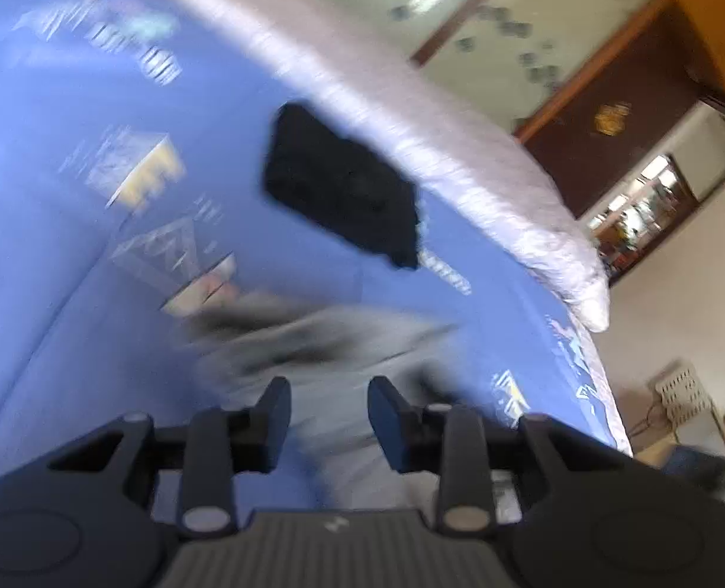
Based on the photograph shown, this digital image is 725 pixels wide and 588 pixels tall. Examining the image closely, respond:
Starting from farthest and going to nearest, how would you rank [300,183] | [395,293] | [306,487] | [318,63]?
[318,63], [395,293], [300,183], [306,487]

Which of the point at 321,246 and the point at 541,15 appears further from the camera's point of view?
the point at 541,15

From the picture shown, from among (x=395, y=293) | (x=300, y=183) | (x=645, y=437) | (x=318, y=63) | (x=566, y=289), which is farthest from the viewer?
(x=645, y=437)

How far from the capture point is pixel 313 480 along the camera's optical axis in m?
0.285

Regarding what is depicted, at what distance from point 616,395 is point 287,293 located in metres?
1.998

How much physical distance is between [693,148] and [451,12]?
1946 mm

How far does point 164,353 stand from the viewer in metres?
0.282

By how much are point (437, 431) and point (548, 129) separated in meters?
2.649

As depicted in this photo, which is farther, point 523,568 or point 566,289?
point 566,289

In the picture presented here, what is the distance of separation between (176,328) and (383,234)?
32.3cm

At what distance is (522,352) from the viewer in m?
0.728

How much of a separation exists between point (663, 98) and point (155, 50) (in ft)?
9.436

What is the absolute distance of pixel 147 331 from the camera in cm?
28.3

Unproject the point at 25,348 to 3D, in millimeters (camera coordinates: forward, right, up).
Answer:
(207, -202, -34)

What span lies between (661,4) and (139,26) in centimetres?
247.5

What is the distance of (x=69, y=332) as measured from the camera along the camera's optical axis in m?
0.237

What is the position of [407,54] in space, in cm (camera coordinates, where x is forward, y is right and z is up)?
(190.5, 23.2, 115.5)

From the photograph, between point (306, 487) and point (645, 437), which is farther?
point (645, 437)

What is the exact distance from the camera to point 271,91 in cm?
70.8

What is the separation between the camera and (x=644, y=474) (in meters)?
0.064

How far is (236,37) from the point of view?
71.7 cm

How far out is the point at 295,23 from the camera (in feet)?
2.951

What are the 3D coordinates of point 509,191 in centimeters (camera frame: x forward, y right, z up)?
(106.4, 37.7, 26.0)
